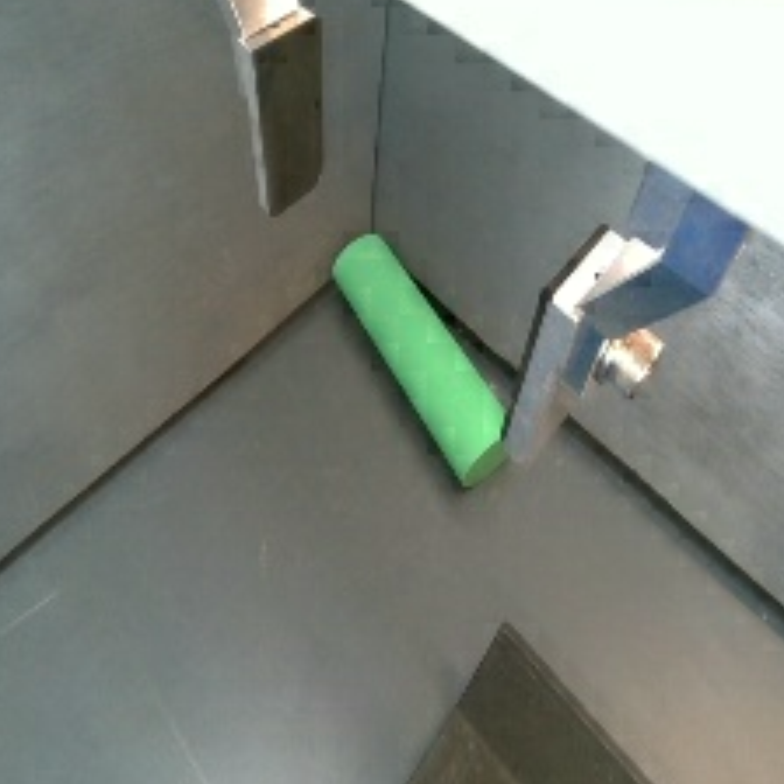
Operator: the smooth green oval rod how wide
Robot: Maybe 1.5 inches.
Operator: What's the depth to the smooth green oval rod?
Robot: It's roughly 12.5 inches from the lens.
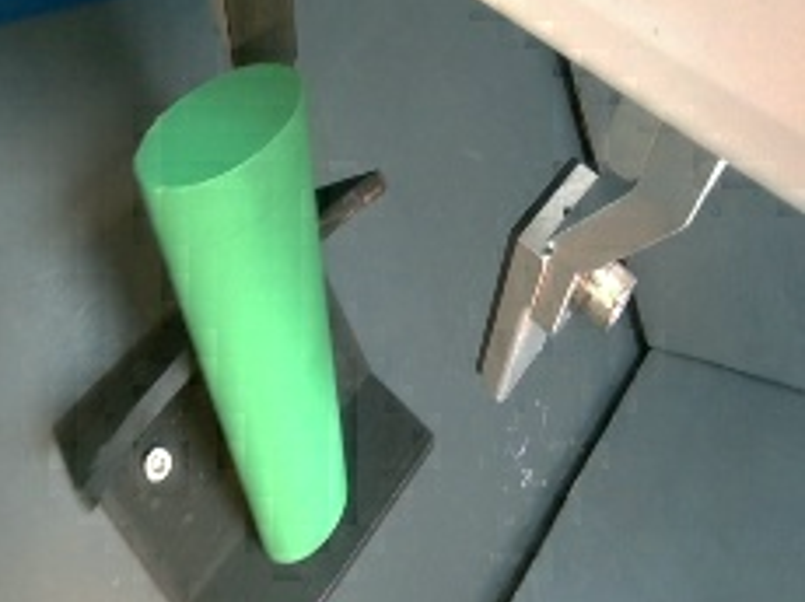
Operator: the smooth bright green oval rod how wide
Robot: Maybe 1.6 inches.
Operator: What's the depth to the smooth bright green oval rod?
Robot: It's roughly 4.6 inches from the lens.
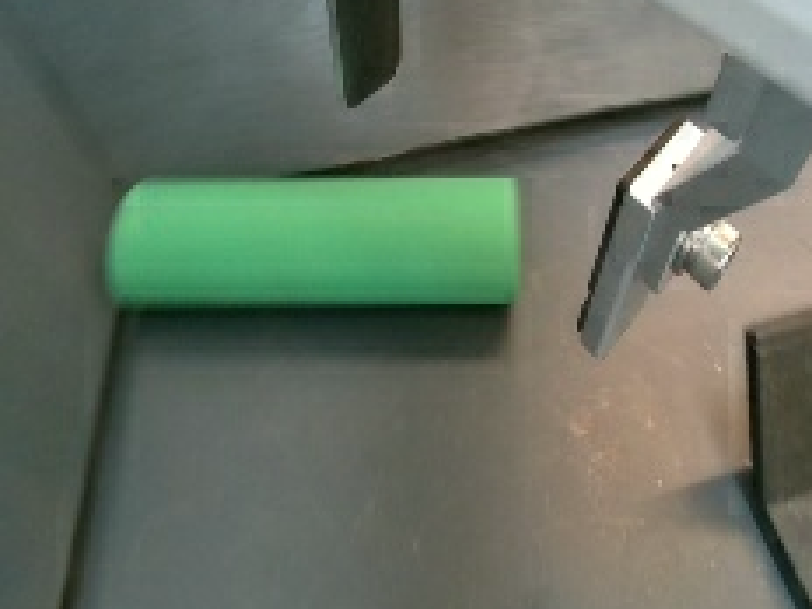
Operator: What's the depth to the smooth green oval rod?
Robot: It's roughly 7.8 inches from the lens.
